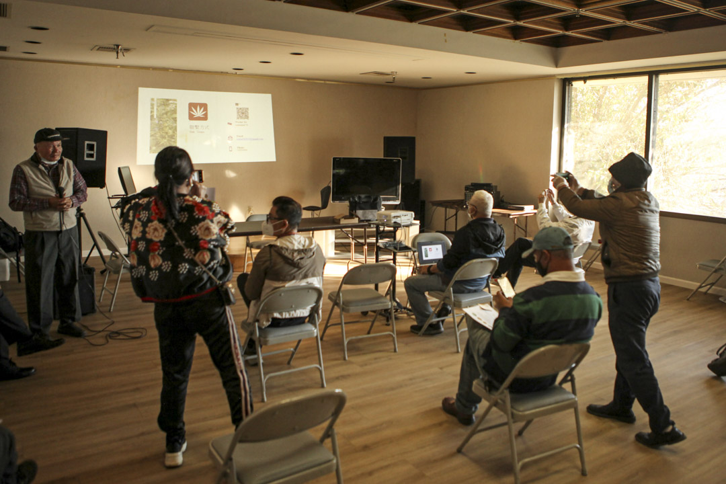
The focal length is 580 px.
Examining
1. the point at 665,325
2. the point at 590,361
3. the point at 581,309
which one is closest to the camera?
the point at 581,309

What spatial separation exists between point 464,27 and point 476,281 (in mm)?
3050

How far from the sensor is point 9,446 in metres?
2.13

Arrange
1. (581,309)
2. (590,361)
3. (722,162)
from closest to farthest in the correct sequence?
(581,309) < (590,361) < (722,162)

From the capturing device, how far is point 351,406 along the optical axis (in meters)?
3.61

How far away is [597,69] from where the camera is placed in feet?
24.2

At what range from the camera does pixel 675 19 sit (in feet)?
20.0

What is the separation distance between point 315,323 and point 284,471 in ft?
5.69

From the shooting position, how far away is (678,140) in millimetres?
6945

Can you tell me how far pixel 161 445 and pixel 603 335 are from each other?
147 inches

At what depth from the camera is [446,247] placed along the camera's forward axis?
17.3 ft

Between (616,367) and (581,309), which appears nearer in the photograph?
(581,309)

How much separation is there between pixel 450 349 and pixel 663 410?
5.75 ft

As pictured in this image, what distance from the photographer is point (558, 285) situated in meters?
2.60

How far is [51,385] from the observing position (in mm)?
3861

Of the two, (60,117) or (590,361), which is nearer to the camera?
(590,361)

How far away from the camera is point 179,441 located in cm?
293

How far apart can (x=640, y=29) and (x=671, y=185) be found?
195cm

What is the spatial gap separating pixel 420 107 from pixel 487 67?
11.0ft

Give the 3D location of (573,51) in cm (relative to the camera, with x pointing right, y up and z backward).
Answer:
(262, 238, -723)

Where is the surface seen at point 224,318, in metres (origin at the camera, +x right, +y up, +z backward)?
(-0.65, -0.36, -2.73)

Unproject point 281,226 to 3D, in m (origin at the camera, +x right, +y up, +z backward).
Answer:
(-0.52, 0.10, -3.70)
